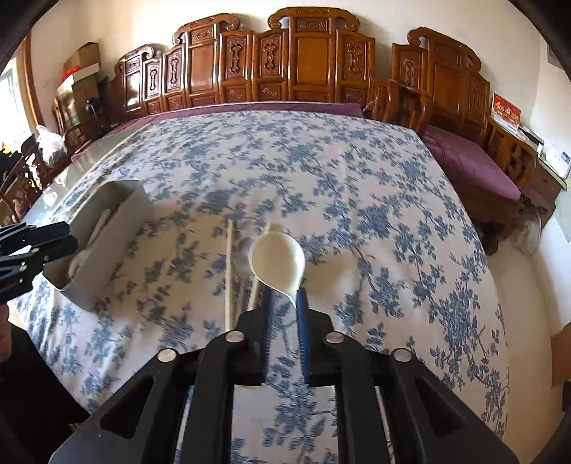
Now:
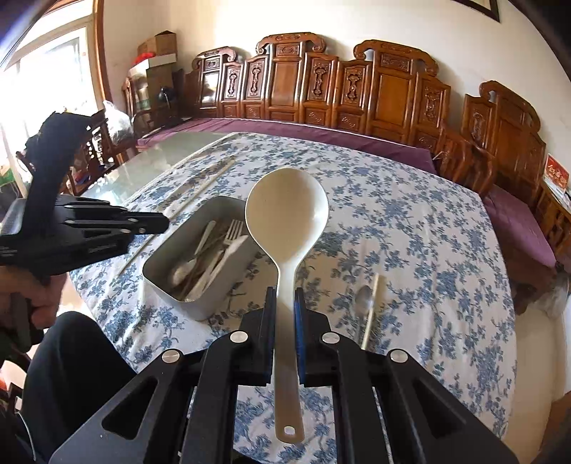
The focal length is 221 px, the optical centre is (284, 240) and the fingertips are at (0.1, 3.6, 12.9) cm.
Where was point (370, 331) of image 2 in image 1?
[257, 294]
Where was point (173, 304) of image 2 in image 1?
[66, 297]
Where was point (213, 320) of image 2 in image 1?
[99, 307]
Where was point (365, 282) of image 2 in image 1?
[252, 234]
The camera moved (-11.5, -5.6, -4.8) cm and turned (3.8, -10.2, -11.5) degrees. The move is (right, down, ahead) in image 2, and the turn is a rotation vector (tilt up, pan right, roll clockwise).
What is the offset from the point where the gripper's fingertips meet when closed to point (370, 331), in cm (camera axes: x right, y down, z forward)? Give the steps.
Match in image 1: (257, 294)
Lens distortion: too large to triangulate
Depth by eye ≈ 26.3 cm
Right of the camera ≈ 11.6 cm
Down from the camera ≈ 12.3 cm
Offset = (right, down, depth) - fingertips = (11.6, 12.3, 26.3) - (0.1, 3.6, 12.9) = (11.5, 8.7, 13.4) cm
Is that point where the fingertips would close? no
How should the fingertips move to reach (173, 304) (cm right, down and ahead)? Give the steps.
Match in image 1: (66, 297)
Lens distortion: too large to triangulate
Depth by eye ≈ 27.1 cm
Right of the camera ≈ -15.4 cm
Down from the camera ≈ 8.8 cm
Offset = (right, down, depth) - fingertips = (-15.4, 8.8, 27.1) - (0.1, 3.6, 12.9) = (-15.5, 5.2, 14.2) cm
Is that point where the fingertips would close? no
